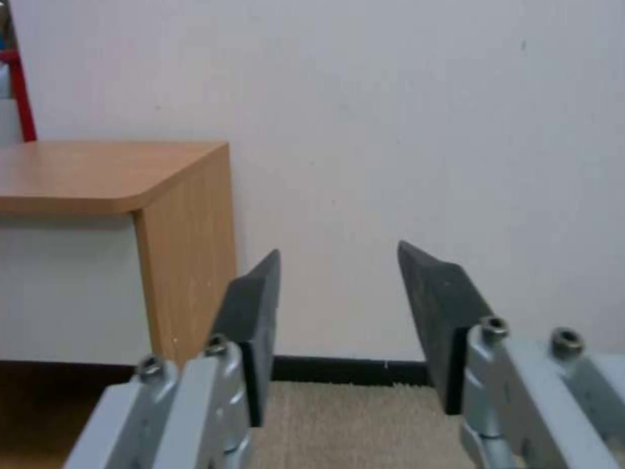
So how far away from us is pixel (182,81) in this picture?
25.5 inches
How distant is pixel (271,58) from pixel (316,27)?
3.7 inches
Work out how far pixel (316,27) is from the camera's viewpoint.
23.9 inches
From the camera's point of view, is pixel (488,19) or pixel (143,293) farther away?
pixel (488,19)
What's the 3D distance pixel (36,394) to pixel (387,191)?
30.0 inches
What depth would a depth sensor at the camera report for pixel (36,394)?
25.7 inches
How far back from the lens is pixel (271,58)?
24.6 inches
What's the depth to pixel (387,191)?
26.6 inches
